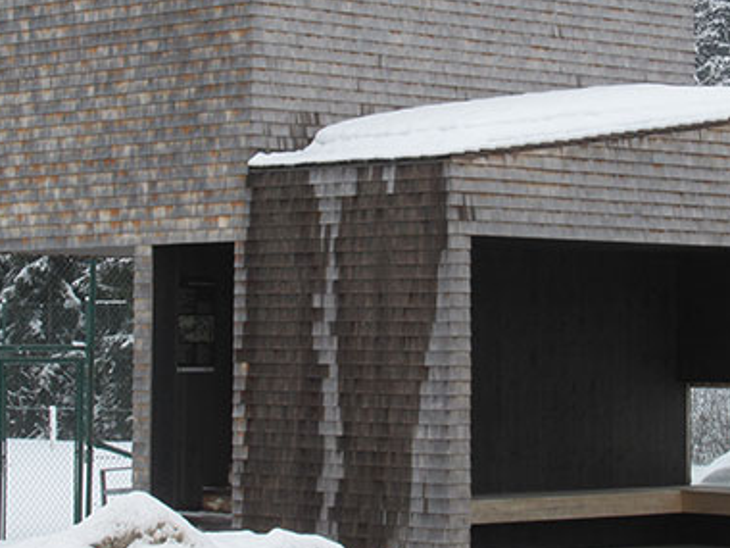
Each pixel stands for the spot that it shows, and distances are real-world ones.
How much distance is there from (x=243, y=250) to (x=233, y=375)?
4.46 feet

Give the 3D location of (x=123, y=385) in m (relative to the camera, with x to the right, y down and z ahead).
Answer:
(-3.97, 1.83, 34.09)

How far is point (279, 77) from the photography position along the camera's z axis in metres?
17.7

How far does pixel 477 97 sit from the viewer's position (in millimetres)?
19034

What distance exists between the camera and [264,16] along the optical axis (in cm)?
1762

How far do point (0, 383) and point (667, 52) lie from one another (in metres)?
7.46

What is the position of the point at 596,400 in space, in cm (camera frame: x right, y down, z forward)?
(225, 123, 2001)

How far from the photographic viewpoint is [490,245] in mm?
18682

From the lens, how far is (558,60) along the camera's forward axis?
19694mm

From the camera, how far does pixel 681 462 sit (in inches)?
816

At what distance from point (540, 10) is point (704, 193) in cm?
348

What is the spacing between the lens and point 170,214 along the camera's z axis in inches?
710

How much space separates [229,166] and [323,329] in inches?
73.0

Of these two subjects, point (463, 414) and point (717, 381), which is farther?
point (717, 381)

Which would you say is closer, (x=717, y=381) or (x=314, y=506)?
(x=314, y=506)

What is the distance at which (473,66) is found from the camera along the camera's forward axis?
1905cm

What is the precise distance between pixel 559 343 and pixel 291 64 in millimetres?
4029

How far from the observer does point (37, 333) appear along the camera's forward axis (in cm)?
3596

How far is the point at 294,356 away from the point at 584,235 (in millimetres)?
2615

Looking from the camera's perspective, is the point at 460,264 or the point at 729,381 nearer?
the point at 460,264

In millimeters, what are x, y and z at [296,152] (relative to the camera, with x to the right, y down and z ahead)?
(-583, -1035, 17562)
